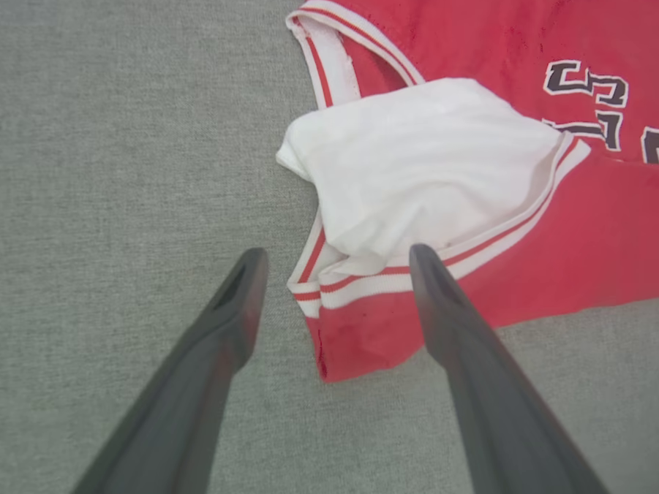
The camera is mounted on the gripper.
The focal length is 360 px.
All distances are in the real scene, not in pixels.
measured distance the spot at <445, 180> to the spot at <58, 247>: 177 millimetres
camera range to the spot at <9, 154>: 168 millimetres
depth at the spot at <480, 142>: 171 millimetres
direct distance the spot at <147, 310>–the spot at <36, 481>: 80 millimetres
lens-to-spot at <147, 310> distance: 163 millimetres
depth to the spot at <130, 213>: 169 millimetres
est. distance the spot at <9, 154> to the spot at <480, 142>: 222 millimetres
